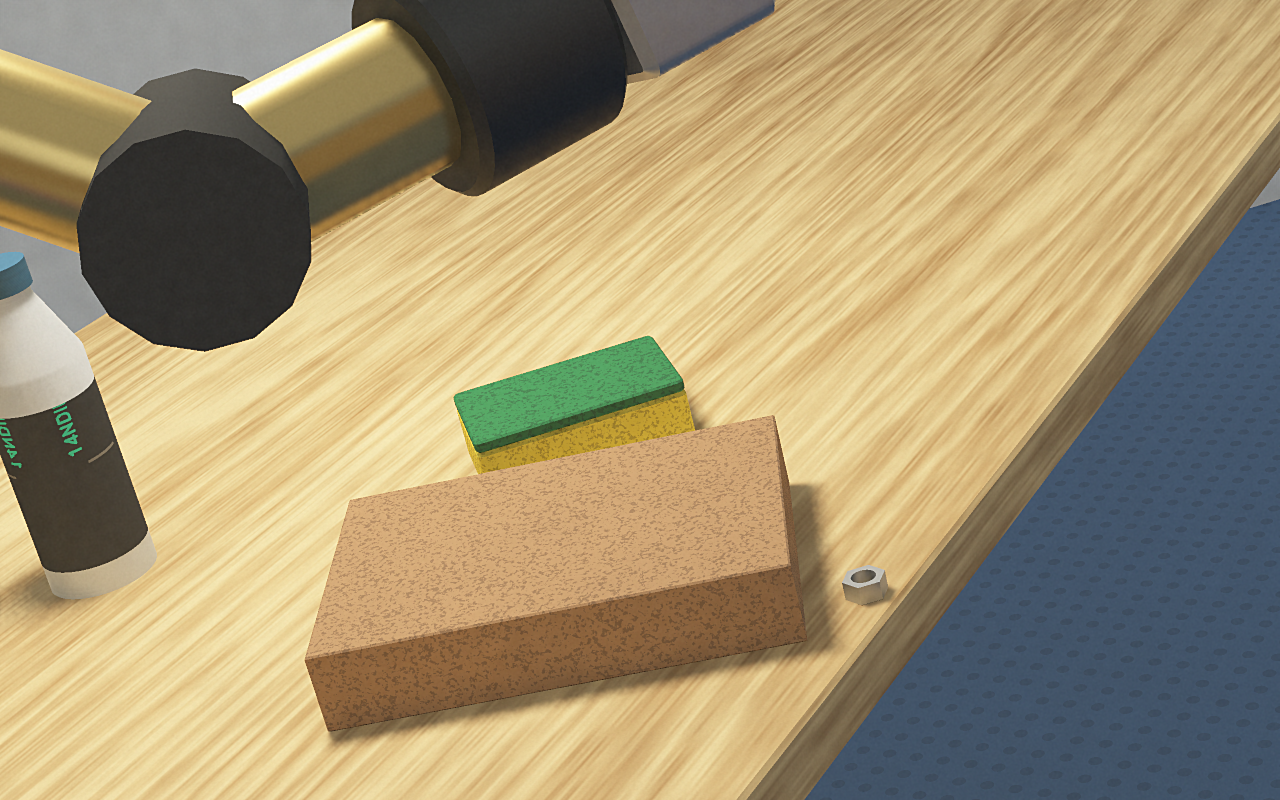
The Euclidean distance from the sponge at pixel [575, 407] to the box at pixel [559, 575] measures 17.1 cm.
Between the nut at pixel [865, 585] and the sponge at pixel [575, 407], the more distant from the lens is the sponge.
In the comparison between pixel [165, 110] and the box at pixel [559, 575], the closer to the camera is pixel [165, 110].
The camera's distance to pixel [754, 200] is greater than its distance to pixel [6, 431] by 33.7 cm.
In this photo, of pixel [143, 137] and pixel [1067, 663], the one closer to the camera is pixel [143, 137].
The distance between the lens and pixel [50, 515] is 107.5 cm.
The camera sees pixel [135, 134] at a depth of 57.4 cm.
